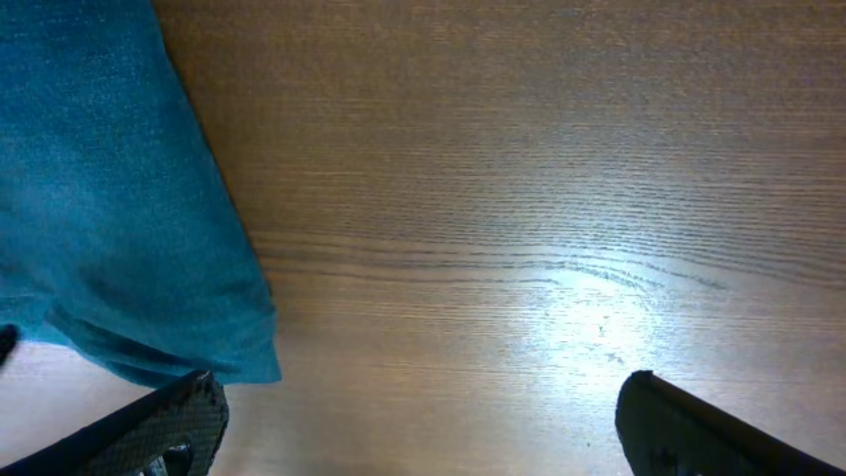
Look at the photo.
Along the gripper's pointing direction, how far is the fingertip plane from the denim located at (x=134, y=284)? 12 centimetres
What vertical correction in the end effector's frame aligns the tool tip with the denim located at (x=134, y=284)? down: 4 centimetres
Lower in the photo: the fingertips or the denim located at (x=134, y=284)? the fingertips
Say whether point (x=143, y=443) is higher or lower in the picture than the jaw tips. lower
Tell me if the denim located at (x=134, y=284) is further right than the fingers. no
